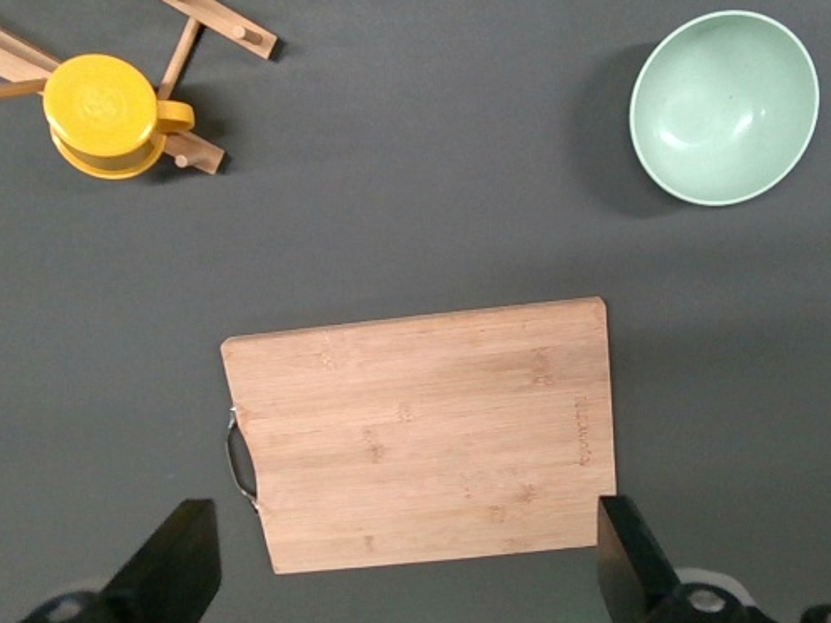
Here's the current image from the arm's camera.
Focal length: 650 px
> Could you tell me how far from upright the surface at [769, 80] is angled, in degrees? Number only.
40
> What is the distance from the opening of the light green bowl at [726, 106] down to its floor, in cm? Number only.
4.4
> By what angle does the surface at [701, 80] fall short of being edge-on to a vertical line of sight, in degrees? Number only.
77
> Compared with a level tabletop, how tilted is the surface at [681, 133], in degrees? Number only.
8
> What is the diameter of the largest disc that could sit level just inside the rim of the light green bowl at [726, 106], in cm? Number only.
12.5
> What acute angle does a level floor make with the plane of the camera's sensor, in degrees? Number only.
18
